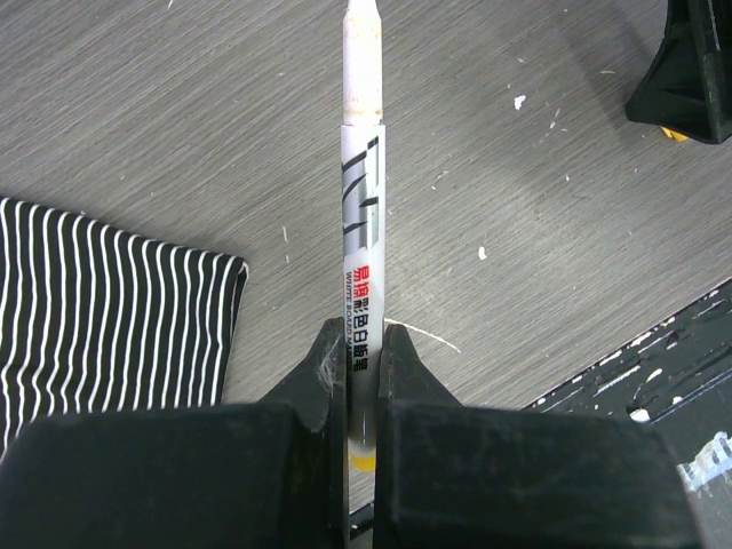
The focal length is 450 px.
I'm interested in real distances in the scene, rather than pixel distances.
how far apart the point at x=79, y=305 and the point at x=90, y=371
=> About 1.8 inches
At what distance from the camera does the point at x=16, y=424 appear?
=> About 12.1 inches
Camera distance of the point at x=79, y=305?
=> About 11.8 inches
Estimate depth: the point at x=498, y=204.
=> About 12.3 inches
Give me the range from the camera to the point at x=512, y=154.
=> About 12.2 inches
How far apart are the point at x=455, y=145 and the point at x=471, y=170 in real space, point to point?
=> About 0.8 inches
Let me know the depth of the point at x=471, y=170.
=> About 12.2 inches
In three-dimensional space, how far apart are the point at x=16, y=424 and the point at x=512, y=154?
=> About 15.4 inches
